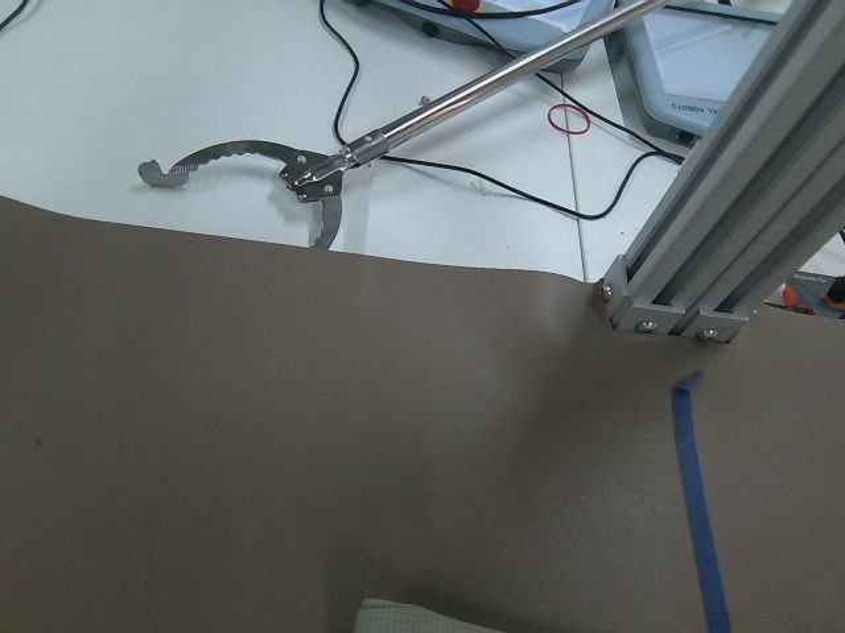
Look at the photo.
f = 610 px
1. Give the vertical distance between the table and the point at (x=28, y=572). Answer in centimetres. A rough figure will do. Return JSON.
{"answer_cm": 0}
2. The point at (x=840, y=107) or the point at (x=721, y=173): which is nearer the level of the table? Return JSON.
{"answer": "point at (x=721, y=173)"}
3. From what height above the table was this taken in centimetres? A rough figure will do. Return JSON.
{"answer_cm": 25}
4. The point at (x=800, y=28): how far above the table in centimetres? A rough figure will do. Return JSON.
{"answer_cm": 15}
